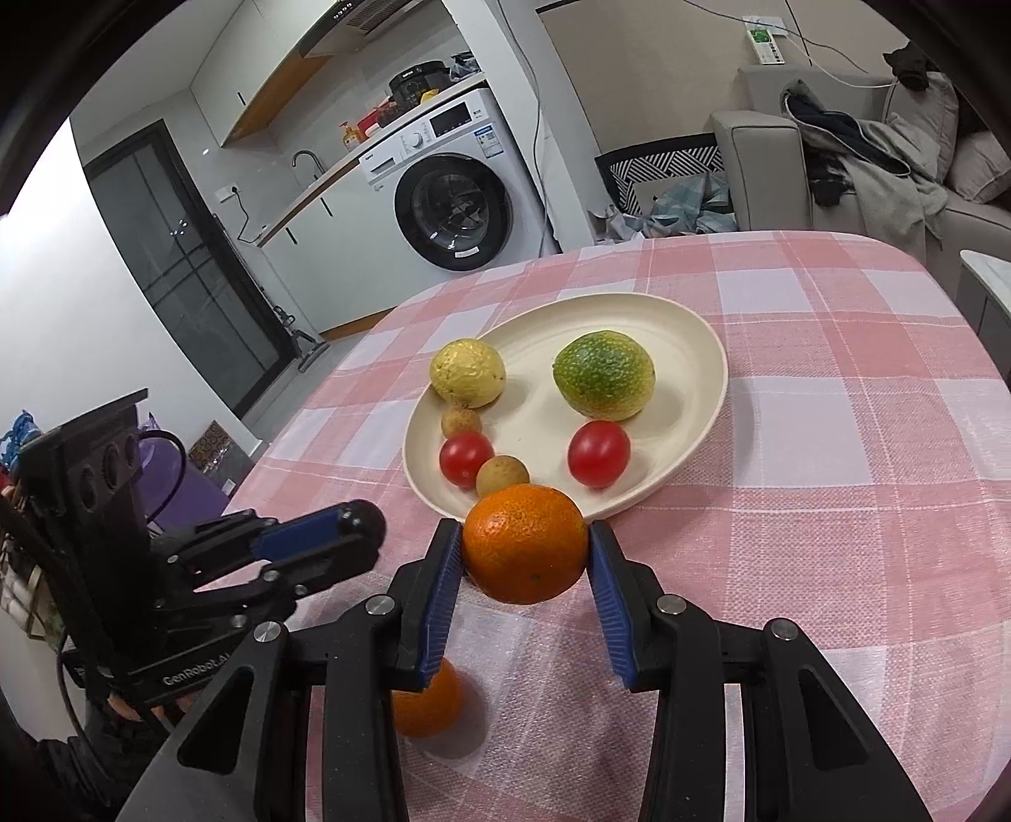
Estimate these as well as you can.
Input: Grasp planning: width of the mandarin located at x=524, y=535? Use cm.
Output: 3.7 cm.
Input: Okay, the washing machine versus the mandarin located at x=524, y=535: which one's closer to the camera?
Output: The mandarin.
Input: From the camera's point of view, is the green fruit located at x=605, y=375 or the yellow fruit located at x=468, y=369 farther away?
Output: The yellow fruit.
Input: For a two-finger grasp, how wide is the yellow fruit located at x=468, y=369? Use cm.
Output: 4.8 cm.
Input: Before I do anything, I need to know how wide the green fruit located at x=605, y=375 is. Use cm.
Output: 4.7 cm.
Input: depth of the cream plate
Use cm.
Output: 23.7 cm.
